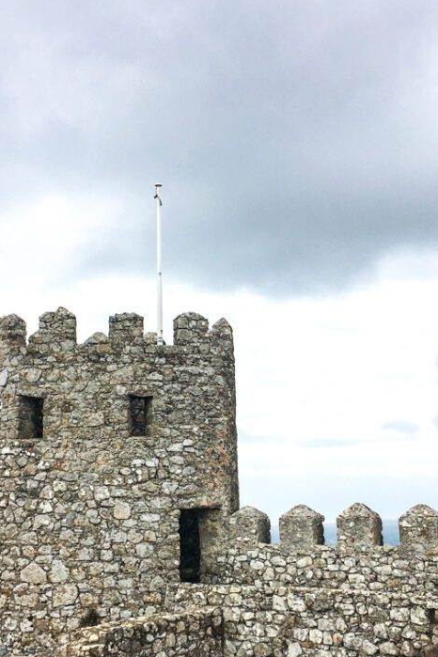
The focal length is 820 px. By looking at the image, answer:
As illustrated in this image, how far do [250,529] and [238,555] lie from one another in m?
0.48

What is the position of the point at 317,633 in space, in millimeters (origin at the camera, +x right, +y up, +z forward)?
(1114, -3473, 9078)

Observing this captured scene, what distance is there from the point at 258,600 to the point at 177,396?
463 cm

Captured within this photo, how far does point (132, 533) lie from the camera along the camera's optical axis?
42.6ft

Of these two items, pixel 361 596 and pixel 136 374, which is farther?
pixel 136 374

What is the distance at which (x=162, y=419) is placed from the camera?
13487 mm

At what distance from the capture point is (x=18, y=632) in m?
13.0

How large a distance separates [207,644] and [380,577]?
389 cm

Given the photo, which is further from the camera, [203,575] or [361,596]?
[203,575]

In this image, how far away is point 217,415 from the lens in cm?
1386

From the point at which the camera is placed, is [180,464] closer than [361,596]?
No

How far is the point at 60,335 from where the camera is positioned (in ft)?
45.7

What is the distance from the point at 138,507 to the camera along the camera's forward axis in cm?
1309

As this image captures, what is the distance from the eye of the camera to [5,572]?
43.7 feet

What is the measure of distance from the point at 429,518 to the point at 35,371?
688 centimetres

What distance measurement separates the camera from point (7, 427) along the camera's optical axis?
13.9 m

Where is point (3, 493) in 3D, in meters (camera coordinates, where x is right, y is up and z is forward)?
(-3.59, -2.77, 13.58)

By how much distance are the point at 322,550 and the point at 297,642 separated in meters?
3.71

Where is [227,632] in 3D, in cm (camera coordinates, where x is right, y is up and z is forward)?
(11, -369, 973)

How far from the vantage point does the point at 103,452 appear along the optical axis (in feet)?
43.6

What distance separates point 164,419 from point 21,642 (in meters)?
4.25
